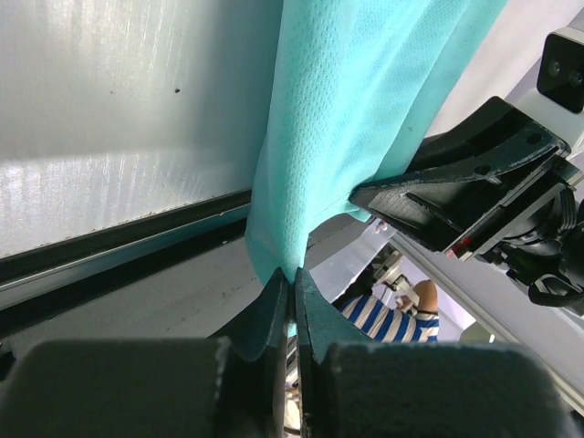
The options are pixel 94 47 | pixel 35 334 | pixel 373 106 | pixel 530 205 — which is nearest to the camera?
pixel 94 47

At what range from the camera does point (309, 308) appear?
9.0cm

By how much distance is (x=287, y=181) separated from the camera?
0.431 ft

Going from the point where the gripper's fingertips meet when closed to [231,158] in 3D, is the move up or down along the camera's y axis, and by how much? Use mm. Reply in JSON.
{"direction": "up", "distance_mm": 44}

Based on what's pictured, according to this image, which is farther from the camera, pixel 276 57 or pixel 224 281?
pixel 224 281

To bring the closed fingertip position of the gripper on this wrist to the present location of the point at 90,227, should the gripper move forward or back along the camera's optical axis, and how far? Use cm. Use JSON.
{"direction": "back", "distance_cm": 3.5}

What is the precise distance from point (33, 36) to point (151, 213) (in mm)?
74

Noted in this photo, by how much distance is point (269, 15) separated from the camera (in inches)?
4.08

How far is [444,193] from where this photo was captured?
0.236m

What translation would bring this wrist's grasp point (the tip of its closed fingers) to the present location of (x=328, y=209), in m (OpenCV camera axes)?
(0.022, -0.026, 0.069)

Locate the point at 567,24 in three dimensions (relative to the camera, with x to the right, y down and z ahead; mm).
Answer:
(429, -315, 558)

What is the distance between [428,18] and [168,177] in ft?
0.425

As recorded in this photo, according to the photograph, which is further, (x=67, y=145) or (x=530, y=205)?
(x=530, y=205)

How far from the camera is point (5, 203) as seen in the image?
8.7cm

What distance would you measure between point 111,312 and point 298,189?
0.102m

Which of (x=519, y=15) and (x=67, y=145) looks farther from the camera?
(x=519, y=15)

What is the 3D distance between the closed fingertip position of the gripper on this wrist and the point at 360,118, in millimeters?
84

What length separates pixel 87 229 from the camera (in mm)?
114

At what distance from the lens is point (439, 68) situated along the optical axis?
0.196m

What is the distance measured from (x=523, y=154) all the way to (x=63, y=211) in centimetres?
23.7

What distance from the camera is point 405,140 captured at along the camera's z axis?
219 millimetres

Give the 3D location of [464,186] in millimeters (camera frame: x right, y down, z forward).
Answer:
(111, -25, 233)

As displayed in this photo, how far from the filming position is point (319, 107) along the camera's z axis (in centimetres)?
11.6

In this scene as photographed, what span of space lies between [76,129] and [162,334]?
0.170 m

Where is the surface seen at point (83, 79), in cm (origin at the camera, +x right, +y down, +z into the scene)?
(-4.7, -3.2, 7.8)

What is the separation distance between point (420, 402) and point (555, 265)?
31.9 cm

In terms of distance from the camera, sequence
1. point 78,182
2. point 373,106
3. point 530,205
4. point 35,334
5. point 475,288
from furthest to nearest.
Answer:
point 475,288 > point 530,205 > point 373,106 > point 35,334 > point 78,182
